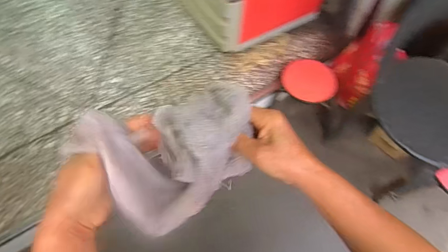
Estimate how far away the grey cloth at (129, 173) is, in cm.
31.5
